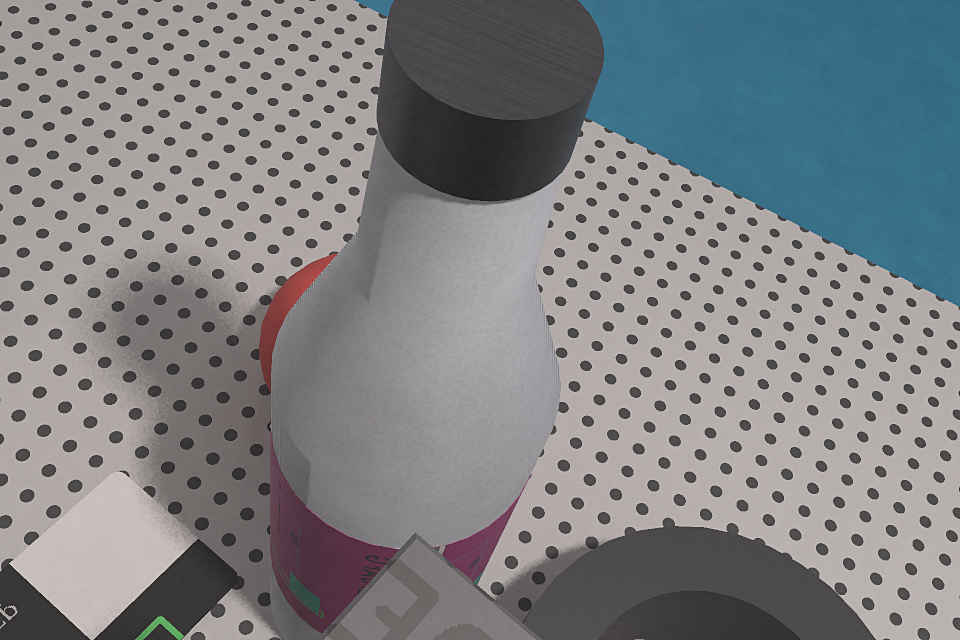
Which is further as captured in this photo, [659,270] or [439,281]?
[659,270]

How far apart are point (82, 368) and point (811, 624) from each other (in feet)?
0.795

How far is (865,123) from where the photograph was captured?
1.615 m

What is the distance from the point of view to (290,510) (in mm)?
243

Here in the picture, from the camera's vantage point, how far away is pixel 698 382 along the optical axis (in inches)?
15.85

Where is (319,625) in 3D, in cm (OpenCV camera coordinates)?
(-4.2, 8.0, 28.9)

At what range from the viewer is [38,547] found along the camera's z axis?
332 mm

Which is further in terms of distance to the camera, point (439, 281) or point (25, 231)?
point (25, 231)

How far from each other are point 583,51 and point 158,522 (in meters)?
0.244

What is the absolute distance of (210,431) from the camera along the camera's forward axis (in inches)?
14.23

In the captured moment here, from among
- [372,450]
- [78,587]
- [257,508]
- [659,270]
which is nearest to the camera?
[372,450]

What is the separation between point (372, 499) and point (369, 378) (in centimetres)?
2.9

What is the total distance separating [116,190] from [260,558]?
153 millimetres

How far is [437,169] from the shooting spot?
0.499ft

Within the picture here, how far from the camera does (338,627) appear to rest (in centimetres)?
13.3

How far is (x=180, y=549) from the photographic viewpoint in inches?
13.32

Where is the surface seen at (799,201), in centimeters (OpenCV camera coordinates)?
(43.9, -16.3, 151.1)
